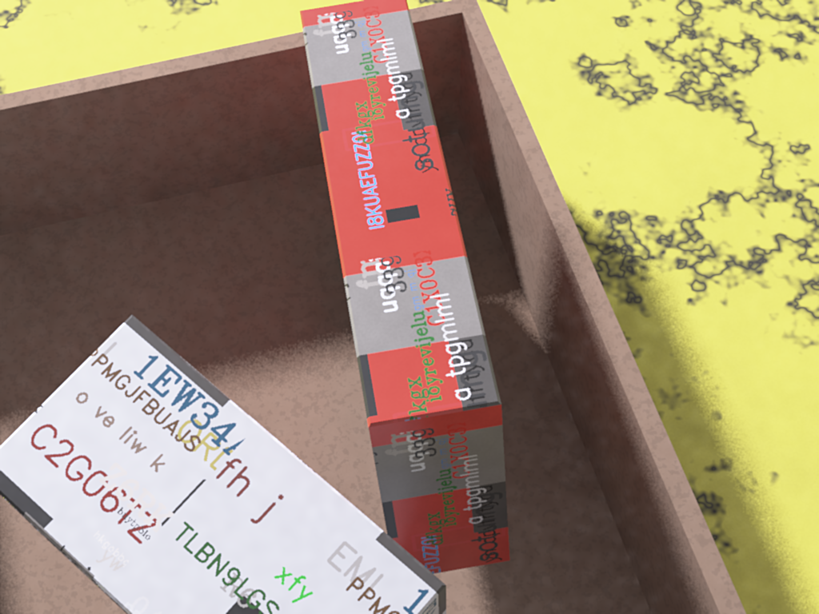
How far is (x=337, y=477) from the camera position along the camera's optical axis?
574 millimetres

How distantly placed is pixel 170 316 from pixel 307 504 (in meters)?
0.19

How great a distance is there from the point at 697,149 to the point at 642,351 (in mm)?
108

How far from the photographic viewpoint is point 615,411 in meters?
0.53

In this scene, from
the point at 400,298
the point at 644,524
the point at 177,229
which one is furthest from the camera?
the point at 177,229

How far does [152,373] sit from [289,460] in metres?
0.05

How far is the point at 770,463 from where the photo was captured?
580 millimetres

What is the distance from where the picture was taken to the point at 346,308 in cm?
61.6

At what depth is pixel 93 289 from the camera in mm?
622

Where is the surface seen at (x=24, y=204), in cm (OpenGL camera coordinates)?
(-15.5, 4.1, -62.6)

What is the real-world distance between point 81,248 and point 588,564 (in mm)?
242

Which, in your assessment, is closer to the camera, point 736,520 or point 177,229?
point 736,520

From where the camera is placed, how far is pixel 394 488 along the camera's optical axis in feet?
1.49

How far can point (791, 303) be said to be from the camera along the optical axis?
620 mm

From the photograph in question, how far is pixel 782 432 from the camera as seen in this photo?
58.7cm

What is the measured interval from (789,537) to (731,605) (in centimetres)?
10.4

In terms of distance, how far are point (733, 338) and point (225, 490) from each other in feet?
0.81

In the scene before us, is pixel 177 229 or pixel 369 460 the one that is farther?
pixel 177 229

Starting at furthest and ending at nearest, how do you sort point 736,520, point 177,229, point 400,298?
point 177,229 > point 736,520 > point 400,298

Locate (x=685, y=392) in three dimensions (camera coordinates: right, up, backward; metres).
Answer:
(0.106, -0.033, -0.597)

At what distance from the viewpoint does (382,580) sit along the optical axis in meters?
0.43

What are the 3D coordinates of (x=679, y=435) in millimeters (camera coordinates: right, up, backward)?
(102, -48, -587)
